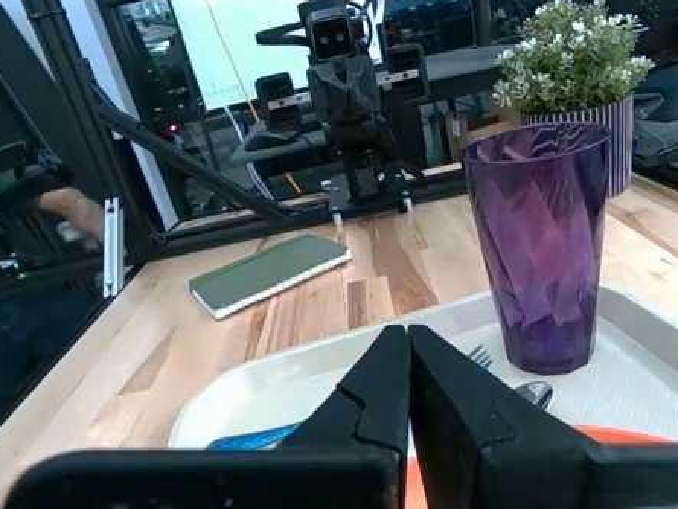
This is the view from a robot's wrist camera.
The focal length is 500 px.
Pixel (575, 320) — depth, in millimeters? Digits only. 322
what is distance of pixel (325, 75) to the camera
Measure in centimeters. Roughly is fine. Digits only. 55
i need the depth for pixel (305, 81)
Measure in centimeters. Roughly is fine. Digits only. 61
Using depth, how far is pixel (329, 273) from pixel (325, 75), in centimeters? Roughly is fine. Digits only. 23
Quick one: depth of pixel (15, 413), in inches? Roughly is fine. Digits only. 18
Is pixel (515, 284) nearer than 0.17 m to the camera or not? No.
